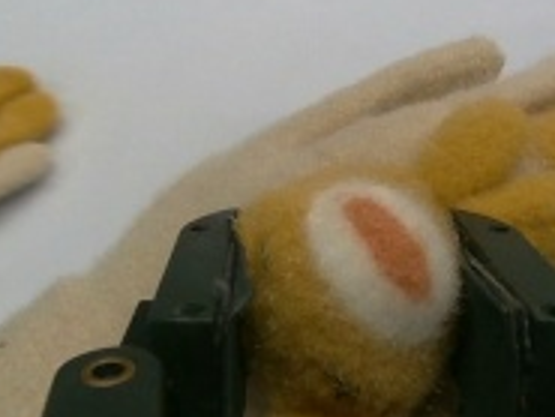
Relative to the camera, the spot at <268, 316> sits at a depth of 8.4 cm.
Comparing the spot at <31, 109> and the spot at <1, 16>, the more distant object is the spot at <1, 16>.
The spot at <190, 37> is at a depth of 26.2 cm.
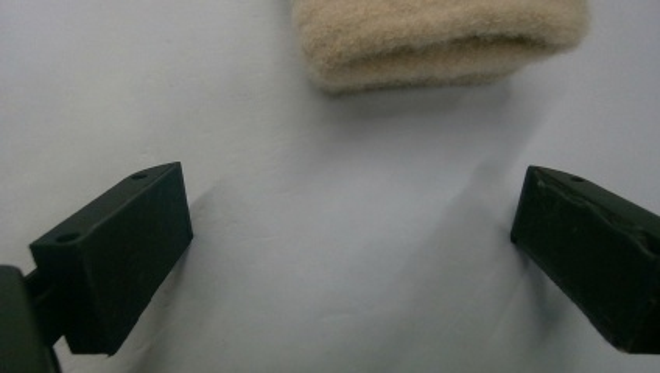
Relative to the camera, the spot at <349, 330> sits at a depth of 8.5 cm.
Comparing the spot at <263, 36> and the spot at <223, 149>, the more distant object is the spot at <263, 36>.
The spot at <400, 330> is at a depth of 8.6 cm.
